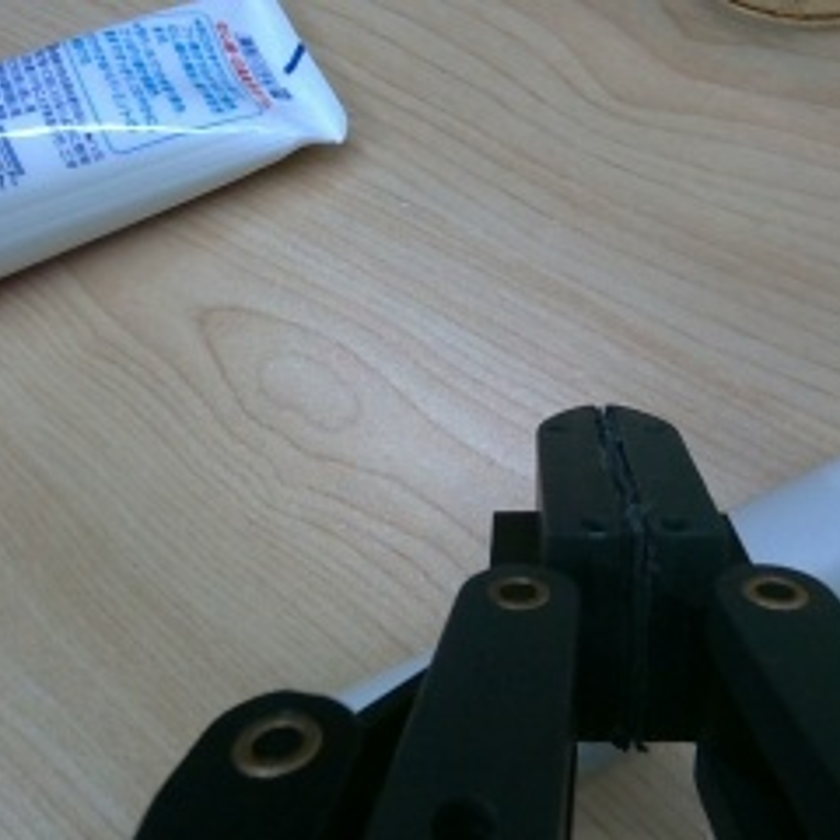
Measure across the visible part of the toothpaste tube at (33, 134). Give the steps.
Physical size ≈ 4.1 cm
Edges: (5, 61), (76, 244)
Size in pixels = √((76 − 5)² + (244 − 61)²) = 196 px
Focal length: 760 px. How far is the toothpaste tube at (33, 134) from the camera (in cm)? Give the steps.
Distance from the camera = focal length × physical size / size in pixels = 760 × 4.1 / 196 = 15.9 cm
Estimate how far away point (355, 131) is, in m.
0.177
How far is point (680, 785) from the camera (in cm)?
10.8
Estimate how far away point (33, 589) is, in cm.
13.9
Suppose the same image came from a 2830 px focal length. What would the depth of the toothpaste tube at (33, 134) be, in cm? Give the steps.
Distance from the camera = focal length × physical size / size in pixels = 2830 × 4.1 / 196 = 59.2 cm
